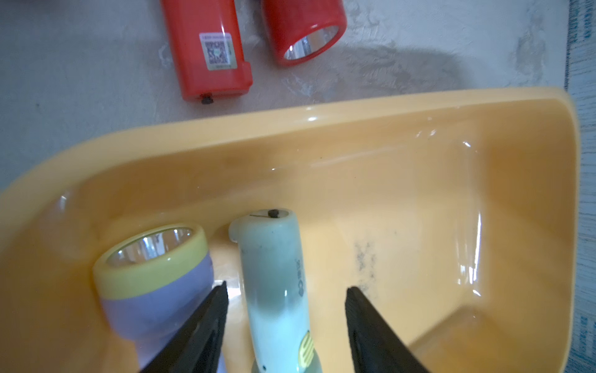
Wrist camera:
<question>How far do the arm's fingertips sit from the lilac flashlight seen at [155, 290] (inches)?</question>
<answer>2.2 in</answer>
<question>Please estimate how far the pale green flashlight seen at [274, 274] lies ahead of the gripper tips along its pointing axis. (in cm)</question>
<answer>1.2 cm</answer>
